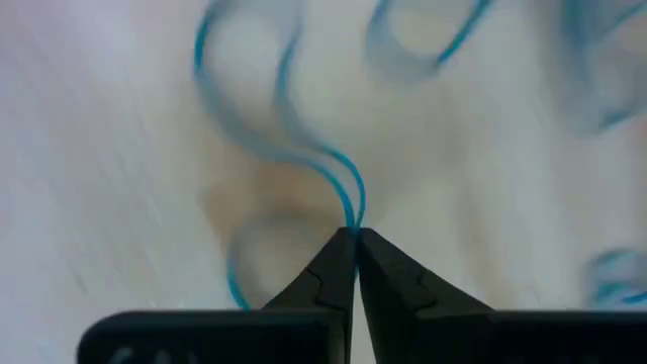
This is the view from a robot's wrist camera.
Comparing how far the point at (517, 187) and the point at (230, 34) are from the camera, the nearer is the point at (230, 34).
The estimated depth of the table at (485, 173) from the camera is 14.2 cm.
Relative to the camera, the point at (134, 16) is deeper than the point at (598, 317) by 6.5 cm.
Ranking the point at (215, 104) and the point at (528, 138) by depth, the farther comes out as the point at (528, 138).
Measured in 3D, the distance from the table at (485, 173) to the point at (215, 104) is 11.4 cm.
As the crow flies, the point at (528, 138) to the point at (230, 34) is 13.1 cm.
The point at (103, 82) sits 10.0 cm from the camera.
